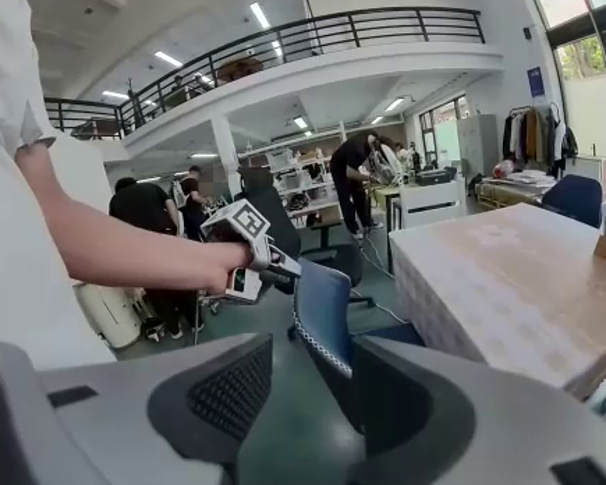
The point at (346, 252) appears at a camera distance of one hundred thirty-seven centimetres.
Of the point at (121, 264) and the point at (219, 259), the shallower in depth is the point at (121, 264).
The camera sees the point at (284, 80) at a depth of two hundred eighty-nine centimetres.
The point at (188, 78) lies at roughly three hundred forty-one centimetres from the camera.
